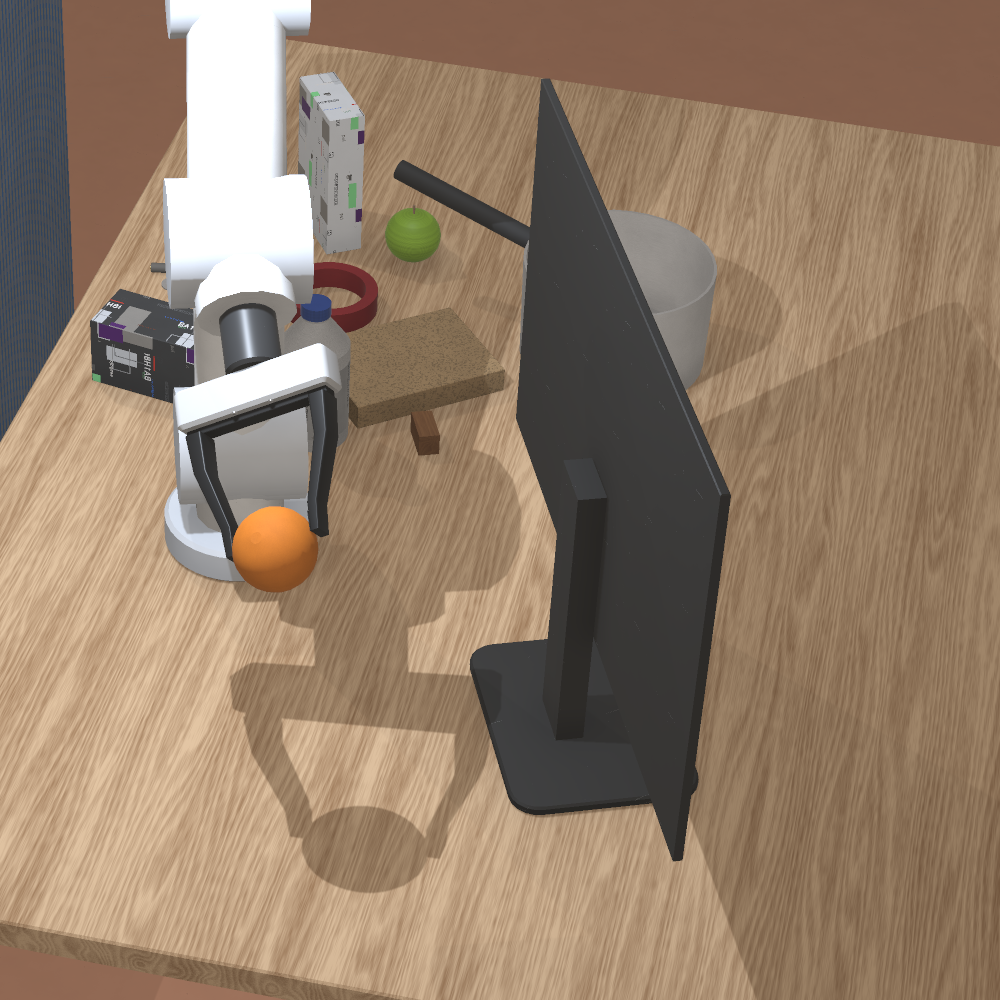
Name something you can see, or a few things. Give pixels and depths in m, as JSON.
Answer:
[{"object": "block", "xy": [425, 433], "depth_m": 2.912}, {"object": "monitor", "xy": [609, 526], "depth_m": 2.434}]

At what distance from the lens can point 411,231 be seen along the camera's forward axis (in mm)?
3158

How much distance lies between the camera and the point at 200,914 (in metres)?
2.411

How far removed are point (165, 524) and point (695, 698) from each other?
0.741 m

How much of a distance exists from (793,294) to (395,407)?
50.2 cm

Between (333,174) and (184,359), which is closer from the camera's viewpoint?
(184,359)

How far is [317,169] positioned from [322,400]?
861mm

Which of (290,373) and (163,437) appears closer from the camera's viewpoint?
(290,373)

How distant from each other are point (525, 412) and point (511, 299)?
17.51 inches

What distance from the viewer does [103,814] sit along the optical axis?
2497mm

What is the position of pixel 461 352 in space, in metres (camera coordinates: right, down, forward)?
(-0.040, -0.152, 3.019)

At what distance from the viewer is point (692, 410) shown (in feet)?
7.119

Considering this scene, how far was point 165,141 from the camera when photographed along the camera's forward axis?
4827 mm

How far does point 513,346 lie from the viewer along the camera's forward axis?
10.108 feet

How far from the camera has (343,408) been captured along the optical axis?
2903 millimetres

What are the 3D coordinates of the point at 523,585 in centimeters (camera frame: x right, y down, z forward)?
(2.2, 8.1, 277.0)

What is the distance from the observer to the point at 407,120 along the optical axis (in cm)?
343.4

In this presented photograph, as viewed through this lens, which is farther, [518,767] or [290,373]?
[518,767]
